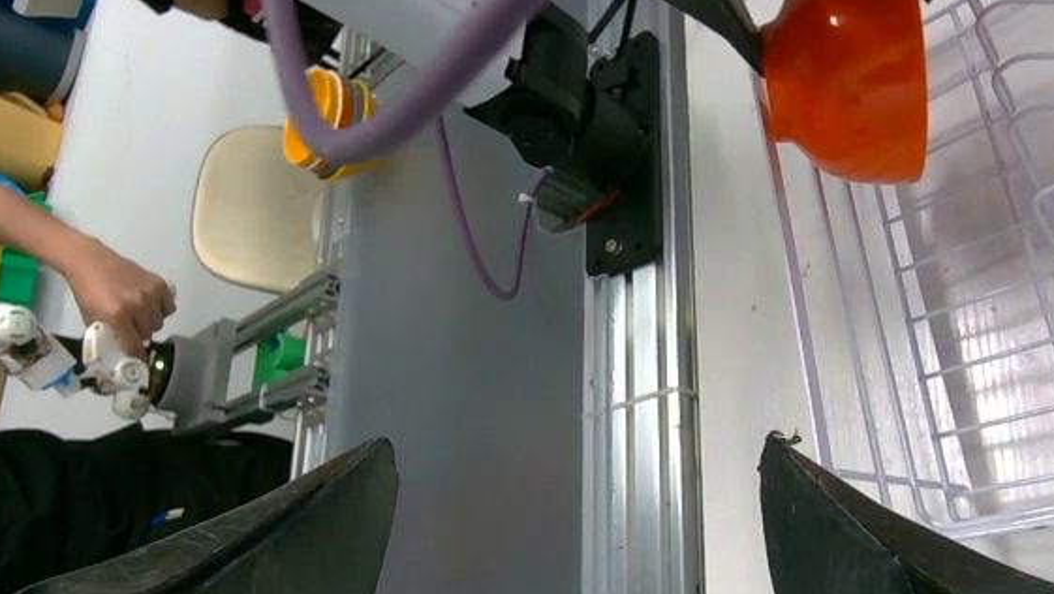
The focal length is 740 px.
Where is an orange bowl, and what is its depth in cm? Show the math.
Position in the image: (842, 49)
Edges: (763, 60), (924, 49)
Size in pixels = √((924 − 763)² + (60 − 49)²) = 161 px
Real size ≈ 6.5 cm
Depth = focal length × real size ÷ size in pixels = 740 × 6.5 ÷ 161 = 29.9 cm
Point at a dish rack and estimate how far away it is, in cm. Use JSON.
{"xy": [992, 305], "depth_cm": 37.3}
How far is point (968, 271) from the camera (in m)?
0.385
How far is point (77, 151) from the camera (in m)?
2.133
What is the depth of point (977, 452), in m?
0.363
